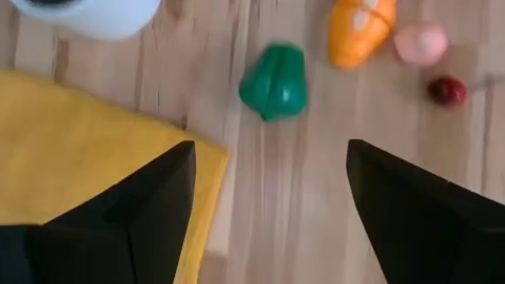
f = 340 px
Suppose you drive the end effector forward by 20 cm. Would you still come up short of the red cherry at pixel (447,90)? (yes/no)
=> no
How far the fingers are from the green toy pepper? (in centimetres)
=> approx. 12.3 cm
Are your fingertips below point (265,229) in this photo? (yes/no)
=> no
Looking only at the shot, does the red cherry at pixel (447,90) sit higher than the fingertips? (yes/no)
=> yes
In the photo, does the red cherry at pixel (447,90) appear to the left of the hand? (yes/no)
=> no
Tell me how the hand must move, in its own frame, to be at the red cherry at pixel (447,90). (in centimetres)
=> right 12.9 cm / down 2.2 cm / forward 12.2 cm
